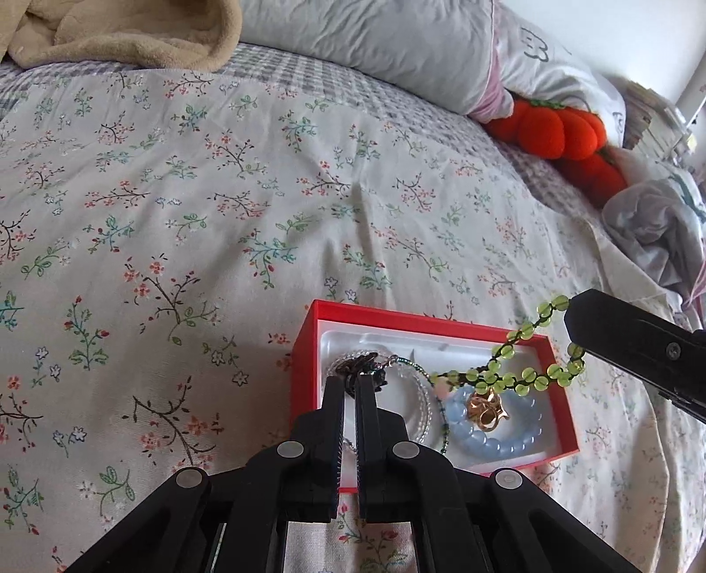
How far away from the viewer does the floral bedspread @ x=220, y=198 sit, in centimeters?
Approximately 26.9 centimeters.

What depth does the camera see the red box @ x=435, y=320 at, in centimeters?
It's about 18.2 centimeters away.

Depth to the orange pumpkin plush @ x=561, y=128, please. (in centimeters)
Depth: 57.7 centimeters.

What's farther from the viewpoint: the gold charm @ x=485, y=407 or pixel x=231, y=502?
The gold charm @ x=485, y=407 is the farther one.

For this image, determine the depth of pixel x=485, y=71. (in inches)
The depth is 19.9 inches.

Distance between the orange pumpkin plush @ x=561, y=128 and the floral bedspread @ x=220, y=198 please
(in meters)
Just about 0.756 meters.

